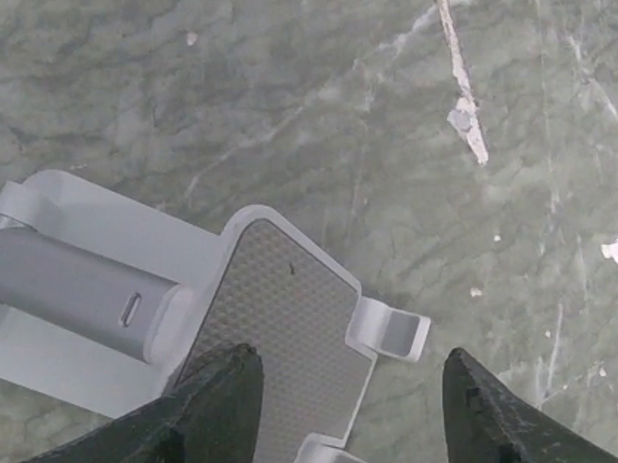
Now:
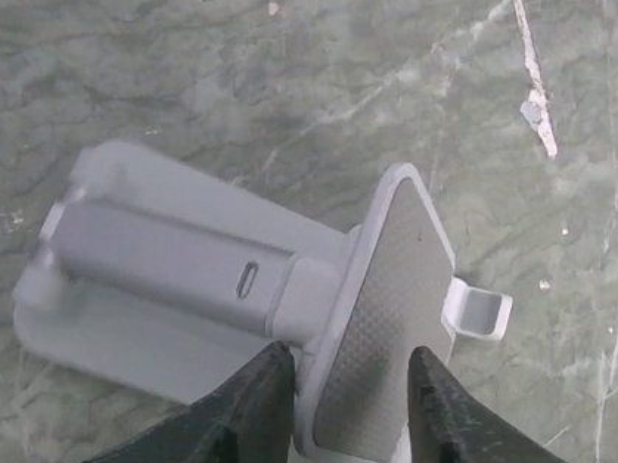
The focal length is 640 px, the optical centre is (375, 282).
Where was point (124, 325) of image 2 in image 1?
[39, 353]
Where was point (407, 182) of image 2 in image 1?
[261, 222]
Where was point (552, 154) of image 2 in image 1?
[482, 160]
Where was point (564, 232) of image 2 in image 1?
[496, 238]
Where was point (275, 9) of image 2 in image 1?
[193, 39]
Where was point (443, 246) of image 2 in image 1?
[334, 273]
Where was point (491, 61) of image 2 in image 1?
[417, 72]
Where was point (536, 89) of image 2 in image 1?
[464, 96]
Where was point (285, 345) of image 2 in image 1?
moved
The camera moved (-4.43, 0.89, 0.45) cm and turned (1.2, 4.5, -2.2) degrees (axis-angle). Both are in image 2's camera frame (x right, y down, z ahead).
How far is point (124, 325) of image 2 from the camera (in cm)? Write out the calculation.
Same point in image 1: (39, 353)
Lens distortion: small
Without the rotation = (39, 353) rotated by (-1.2, -4.5, 2.2) degrees = (-32, 356)
Disparity in x = -32 − 124 = -156 px
Pixels from centre = -32 − 375 = -407 px
Depth = (focal length × move right − pixels from centre × move ahead) ÷ disparity = (640 × (-4.43) − (-407) × 0.45) ÷ (-156) = (-2835.2 − (-183.15)) ÷ (-156) = -2652.05 ÷ (-156) = 17.0 cm
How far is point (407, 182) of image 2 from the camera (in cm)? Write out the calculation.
Same point in image 1: (261, 222)
Lens distortion: small
Without the rotation = (261, 222) rotated by (-1.2, -4.5, 2.2) degrees = (211, 229)
Disparity in x = 211 − 407 = -196 px
Pixels from centre = 211 − 375 = -164 px
Depth = (focal length × move right − pixels from centre × move ahead) ÷ disparity = (640 × (-4.43) − (-164) × 0.45) ÷ (-196) = (-2835.2 − (-73.8)) ÷ (-196) = -2761.4 ÷ (-196) = 14.1 cm
